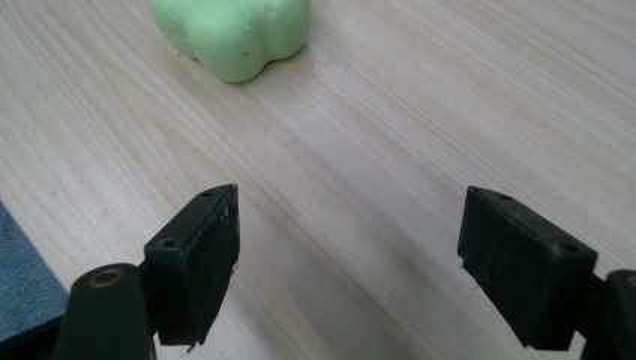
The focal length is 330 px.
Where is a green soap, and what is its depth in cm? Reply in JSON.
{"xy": [237, 33], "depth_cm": 12.0}
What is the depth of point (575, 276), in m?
0.063
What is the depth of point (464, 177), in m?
0.135
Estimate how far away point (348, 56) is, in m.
0.152
